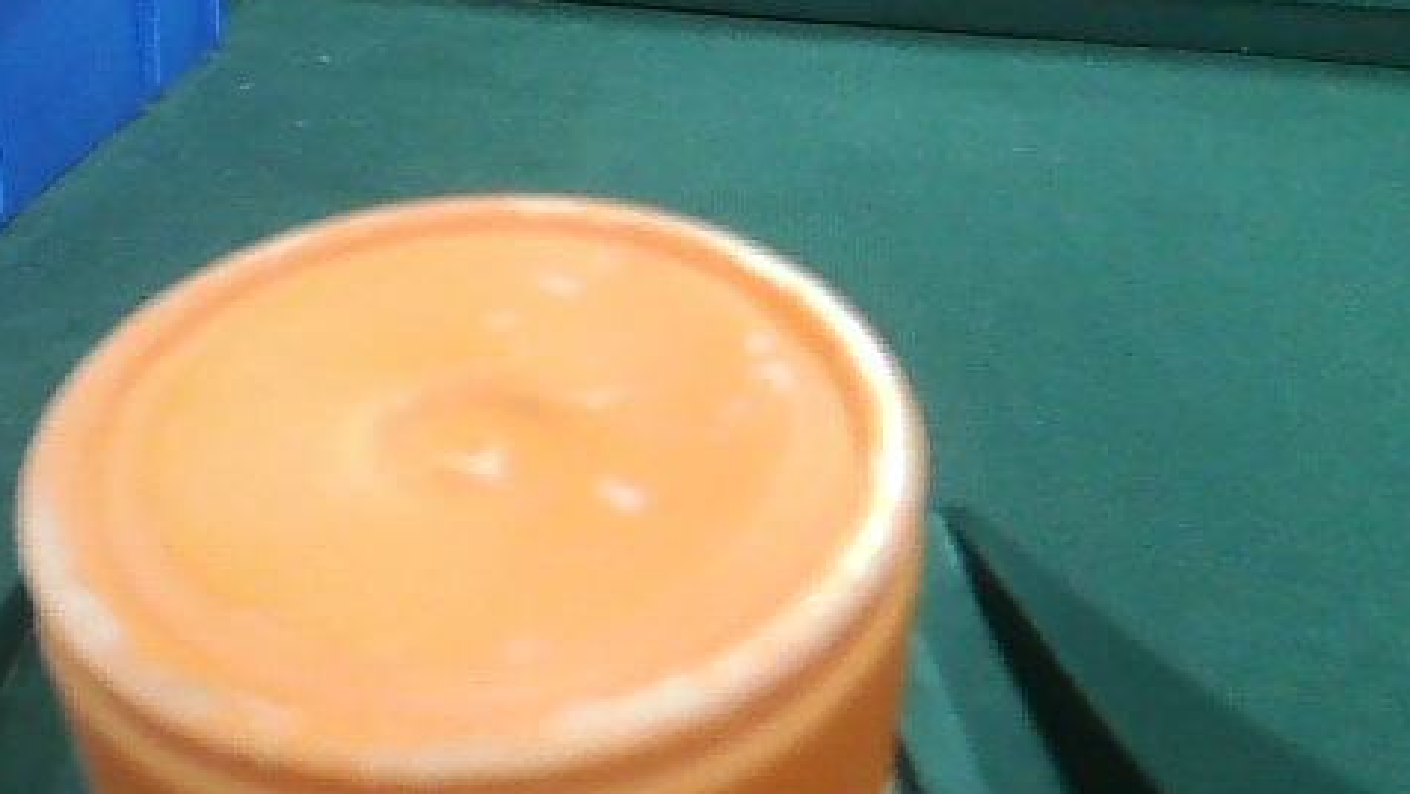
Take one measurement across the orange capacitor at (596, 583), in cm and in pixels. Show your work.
Actual size ≈ 4.7 cm
Opposite edges: (28, 583), (919, 583)
Size in the image = 919 − 28 = 891 px
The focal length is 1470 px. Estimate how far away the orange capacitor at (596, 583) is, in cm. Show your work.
Depth = focal length × actual size ÷ size in the image = 1470 × 4.7 ÷ 891 = 7.8 cm
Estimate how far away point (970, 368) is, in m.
0.632
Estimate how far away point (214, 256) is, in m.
0.715
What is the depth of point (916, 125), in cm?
88.0
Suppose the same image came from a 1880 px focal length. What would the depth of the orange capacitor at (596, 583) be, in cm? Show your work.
Depth = focal length × actual size ÷ size in the image = 1880 × 4.7 ÷ 891 = 9.9 cm
